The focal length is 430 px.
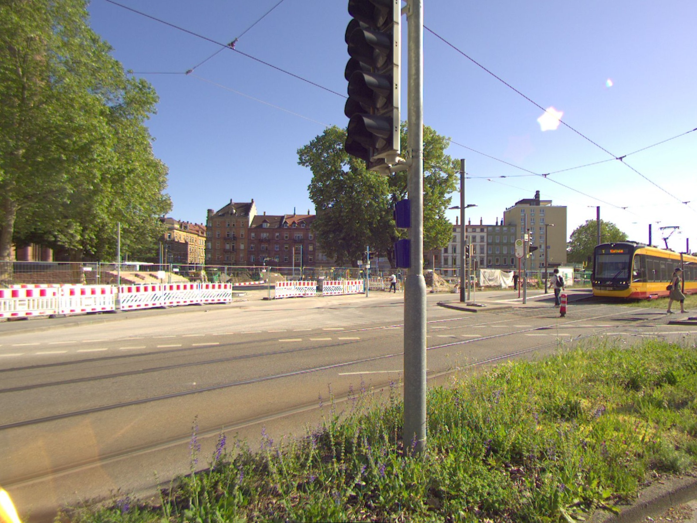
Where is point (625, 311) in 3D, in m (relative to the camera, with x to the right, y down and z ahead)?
(10.96, 1.89, 16.85)

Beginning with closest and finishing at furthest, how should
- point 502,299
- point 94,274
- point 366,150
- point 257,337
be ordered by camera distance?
point 366,150 < point 257,337 < point 502,299 < point 94,274

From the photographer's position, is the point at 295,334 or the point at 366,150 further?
the point at 295,334

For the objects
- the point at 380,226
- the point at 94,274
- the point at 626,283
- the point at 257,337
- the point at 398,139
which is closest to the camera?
the point at 398,139

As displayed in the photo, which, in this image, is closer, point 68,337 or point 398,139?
point 398,139

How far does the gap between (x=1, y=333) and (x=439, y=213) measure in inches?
1999

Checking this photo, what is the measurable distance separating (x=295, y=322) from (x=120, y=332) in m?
4.42

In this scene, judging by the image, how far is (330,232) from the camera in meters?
51.8

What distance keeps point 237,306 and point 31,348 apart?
11.8m

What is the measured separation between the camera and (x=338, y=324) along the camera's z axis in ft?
39.1

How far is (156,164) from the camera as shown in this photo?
129 feet

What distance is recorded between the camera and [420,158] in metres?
2.96

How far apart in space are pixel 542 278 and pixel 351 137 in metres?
54.0

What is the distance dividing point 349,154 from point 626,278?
26.0m

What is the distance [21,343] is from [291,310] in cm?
887

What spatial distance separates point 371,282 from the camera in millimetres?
41475

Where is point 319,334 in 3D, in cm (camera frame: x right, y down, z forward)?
(-69, 163, 1002)

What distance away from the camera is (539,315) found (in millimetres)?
14792

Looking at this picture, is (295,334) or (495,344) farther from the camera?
(295,334)

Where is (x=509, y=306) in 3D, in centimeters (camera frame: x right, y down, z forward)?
(709, 189, 1871)

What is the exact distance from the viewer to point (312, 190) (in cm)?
5536

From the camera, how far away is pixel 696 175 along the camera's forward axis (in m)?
14.5

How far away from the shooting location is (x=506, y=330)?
10970mm
